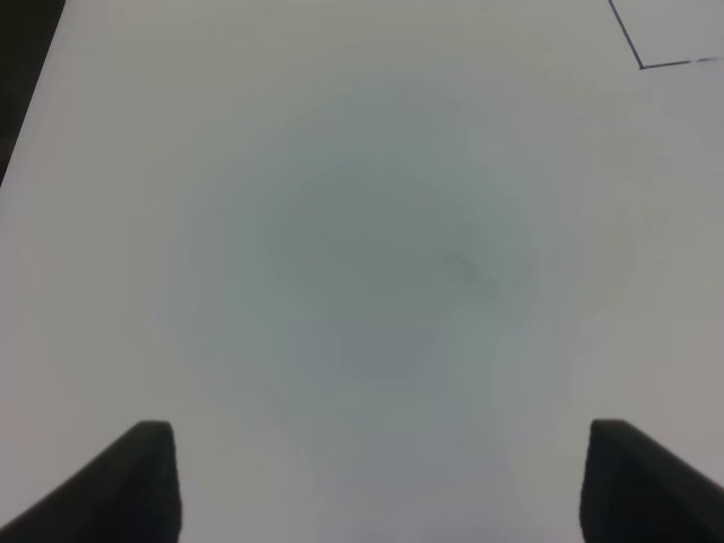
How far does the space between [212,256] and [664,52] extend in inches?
13.70

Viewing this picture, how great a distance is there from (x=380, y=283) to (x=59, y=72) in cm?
33.3

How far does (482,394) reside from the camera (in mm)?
363

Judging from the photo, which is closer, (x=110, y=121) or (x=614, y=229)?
(x=614, y=229)

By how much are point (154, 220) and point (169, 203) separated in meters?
0.016

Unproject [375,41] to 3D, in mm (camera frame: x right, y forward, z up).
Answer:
(11, 537, 176)

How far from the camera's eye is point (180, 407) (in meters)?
0.377

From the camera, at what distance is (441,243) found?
16.57 inches

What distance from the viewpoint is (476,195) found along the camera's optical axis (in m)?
0.440

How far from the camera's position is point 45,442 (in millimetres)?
373

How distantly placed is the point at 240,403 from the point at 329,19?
0.332 metres

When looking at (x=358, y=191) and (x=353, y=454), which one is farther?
(x=358, y=191)

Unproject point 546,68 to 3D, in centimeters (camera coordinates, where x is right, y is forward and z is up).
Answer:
(13.4, 49.9, 14.4)

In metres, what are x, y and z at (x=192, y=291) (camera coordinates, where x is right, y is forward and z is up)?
(-0.102, 0.420, -0.014)

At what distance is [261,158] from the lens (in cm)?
47.8

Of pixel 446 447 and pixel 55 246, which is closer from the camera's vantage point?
pixel 446 447

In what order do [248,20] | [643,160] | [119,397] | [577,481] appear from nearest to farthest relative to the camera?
1. [577,481]
2. [119,397]
3. [643,160]
4. [248,20]

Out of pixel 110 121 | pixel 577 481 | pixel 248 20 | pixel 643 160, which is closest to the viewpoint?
pixel 577 481

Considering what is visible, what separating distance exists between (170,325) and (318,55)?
9.74 inches

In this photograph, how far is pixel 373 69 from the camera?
51.8 cm

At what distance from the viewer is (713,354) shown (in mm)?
363

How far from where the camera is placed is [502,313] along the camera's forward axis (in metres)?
0.389

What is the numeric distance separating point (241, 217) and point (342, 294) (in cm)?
9.3
